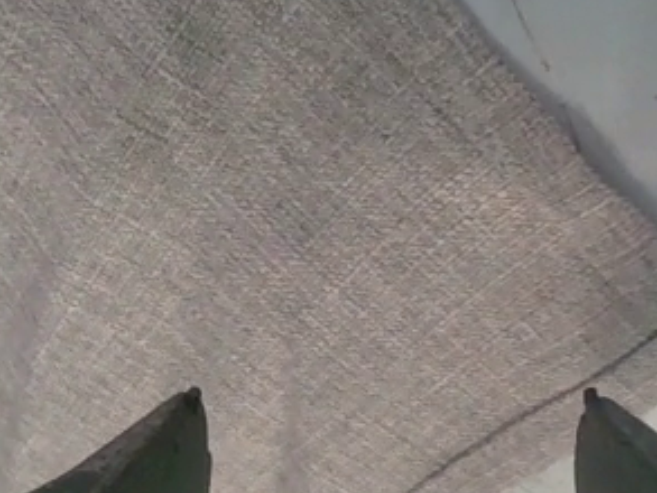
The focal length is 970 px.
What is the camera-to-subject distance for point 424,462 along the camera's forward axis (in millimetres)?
182

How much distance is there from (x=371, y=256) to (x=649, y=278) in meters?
0.04

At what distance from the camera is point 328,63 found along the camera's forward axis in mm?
145

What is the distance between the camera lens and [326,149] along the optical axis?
0.501ft

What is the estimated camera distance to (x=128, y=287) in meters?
0.18

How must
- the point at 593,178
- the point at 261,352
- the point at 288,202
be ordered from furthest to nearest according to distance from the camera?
the point at 261,352 → the point at 288,202 → the point at 593,178

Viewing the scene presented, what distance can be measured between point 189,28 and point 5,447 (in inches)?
4.77

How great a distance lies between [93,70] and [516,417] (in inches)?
3.63

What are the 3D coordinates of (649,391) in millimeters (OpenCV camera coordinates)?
(53, 24, 156)

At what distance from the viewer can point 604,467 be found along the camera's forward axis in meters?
0.13

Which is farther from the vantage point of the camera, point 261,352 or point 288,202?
point 261,352

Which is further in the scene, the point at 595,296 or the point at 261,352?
the point at 261,352

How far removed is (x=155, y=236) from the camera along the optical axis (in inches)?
6.88

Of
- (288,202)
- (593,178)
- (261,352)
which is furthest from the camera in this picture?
(261,352)

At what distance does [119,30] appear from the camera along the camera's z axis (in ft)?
0.50

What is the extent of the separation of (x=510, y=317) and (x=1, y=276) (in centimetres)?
10.0

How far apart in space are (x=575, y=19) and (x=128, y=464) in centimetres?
8.1

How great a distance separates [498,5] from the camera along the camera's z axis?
13.1cm

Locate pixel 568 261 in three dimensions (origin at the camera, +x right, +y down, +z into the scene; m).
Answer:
(0.037, 0.002, 0.148)

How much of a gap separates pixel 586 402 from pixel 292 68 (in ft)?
0.23

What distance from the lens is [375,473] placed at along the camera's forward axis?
189 mm

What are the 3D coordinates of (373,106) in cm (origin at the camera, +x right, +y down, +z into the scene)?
(0.7, -2.1, 14.5)

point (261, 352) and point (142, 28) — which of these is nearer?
point (142, 28)
